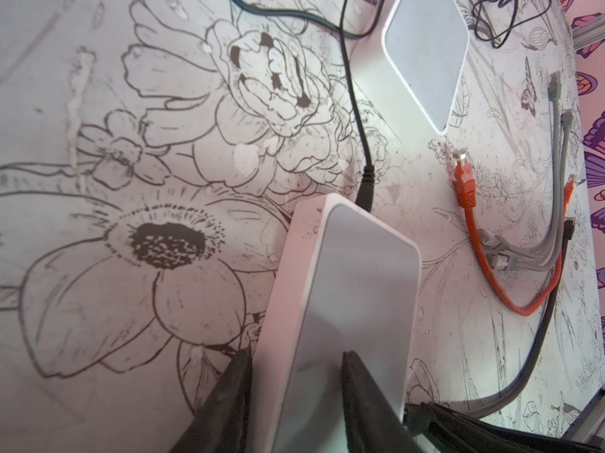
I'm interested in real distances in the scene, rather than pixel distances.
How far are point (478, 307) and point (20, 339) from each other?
26.8 cm

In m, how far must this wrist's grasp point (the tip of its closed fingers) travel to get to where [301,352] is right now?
0.016

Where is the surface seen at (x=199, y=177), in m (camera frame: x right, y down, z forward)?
(-0.038, -0.017, 0.092)

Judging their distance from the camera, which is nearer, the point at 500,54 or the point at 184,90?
the point at 184,90

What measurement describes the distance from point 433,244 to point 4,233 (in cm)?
20.6

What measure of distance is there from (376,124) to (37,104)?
0.148 meters

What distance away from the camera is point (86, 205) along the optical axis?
0.240 feet

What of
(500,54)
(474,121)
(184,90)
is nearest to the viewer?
(184,90)

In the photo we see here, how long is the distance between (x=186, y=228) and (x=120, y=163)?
0.027 metres

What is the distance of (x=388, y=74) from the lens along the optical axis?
0.133 meters

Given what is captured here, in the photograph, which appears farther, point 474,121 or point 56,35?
point 474,121

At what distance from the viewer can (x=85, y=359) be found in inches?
2.81

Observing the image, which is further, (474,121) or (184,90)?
(474,121)

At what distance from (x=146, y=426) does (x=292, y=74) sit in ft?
0.456

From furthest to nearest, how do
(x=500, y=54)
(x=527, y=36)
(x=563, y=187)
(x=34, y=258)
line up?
(x=563, y=187) > (x=527, y=36) > (x=500, y=54) > (x=34, y=258)

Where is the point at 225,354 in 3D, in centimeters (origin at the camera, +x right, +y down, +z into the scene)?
(-2.9, 4.4, 9.4)

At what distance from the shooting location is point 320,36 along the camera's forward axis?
0.132 m

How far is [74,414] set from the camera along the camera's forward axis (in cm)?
6.9

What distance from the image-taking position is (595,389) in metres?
0.436

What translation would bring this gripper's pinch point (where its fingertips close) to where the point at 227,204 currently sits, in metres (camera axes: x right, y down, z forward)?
(-0.026, -0.057, 0.003)

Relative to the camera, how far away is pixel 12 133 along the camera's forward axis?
0.213 feet

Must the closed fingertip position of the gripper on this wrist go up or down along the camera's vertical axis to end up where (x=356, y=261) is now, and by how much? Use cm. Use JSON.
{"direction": "up", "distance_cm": 3.6}

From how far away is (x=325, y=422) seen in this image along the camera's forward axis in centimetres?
8.7

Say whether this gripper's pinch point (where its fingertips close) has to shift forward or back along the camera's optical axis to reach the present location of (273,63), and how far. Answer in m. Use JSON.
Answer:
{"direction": "forward", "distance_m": 0.019}

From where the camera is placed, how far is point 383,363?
106 mm

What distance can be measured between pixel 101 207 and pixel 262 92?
0.074 metres

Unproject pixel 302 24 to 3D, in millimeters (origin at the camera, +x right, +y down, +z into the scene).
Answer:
(0, -94, 125)
